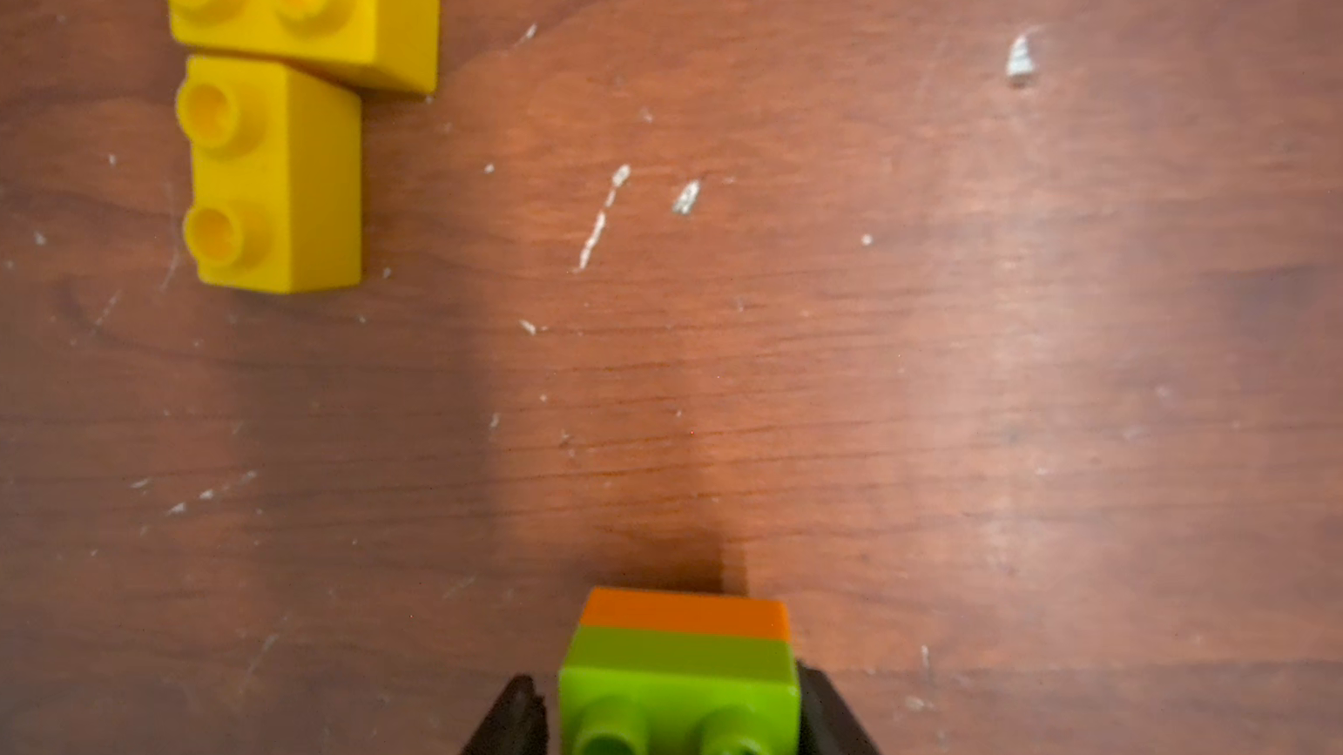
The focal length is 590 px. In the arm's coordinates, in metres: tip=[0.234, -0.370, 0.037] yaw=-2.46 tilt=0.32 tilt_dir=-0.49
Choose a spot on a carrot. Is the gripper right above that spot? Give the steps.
Carrot: at (678, 711)
Where the gripper would land: (670, 691)
Error right in the picture ≈ 0.003 m
Error up in the picture ≈ 0.010 m, after correcting for the viewing angle (in raw pixels, the point is below the landing spot)
Picture right, in the arm's axes = (cos(yaw), sin(yaw)) = (cos(-2.46), sin(-2.46)) = (-0.777, -0.630)
Picture up, in the arm's axes = (-sin(yaw), cos(yaw)) = (0.630, -0.777)
Move = error right × picture right + error up × picture up = 0.003 × (-0.777, -0.630) + 0.010 × (0.630, -0.777) = (0.004, -0.010) m
Goal = tip + move = (0.234, -0.370) + (0.004, -0.010) = (0.238, -0.380) m
Length of the move = √(0.004² + (-0.010)²) = 0.011 m
Lined up (within 0.02 m)? 0.011 < 0.02, so yes
